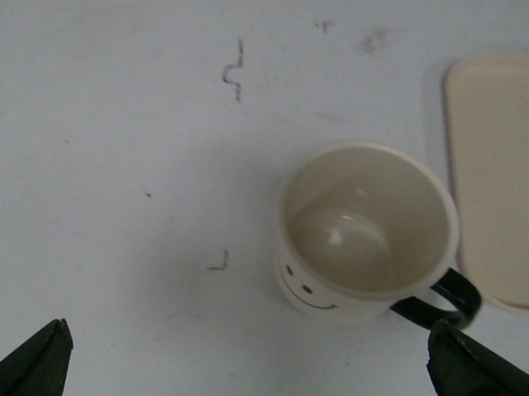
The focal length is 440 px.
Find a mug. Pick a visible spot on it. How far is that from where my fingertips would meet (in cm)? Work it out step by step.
Where the fingertips would meet: at (239, 323), depth ≈ 10.2 cm
Mug: at (368, 218), depth ≈ 31.3 cm
Forward = object depth - fingertip depth = 31.3 - 10.2 = 21.1 cm
Right of the fingertips ≈ 11.1 cm
Down from the fingertips ≈ -3.0 cm
Straight-line distance = √(forward² + right² + down²) = √(21.1² + 11.1² + (-3.0)²) = 24.0 cm
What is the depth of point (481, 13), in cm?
38.9
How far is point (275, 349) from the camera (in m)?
0.287
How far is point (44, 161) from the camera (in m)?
0.365
